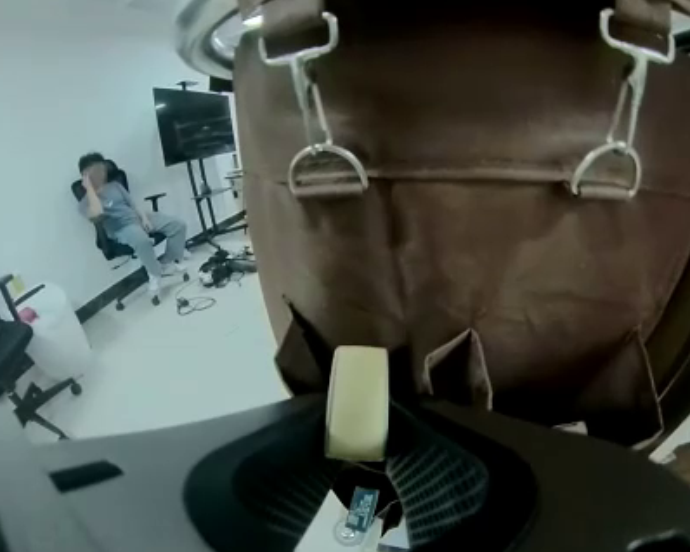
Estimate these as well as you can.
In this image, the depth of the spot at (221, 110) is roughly 287.3 centimetres.
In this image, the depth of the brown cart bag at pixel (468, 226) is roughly 10.3 centimetres.
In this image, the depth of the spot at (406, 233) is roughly 11.6 centimetres.
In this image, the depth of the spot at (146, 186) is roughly 236.5 centimetres.
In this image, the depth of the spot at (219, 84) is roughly 16.1 centimetres.
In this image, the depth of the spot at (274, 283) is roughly 18.3 centimetres.
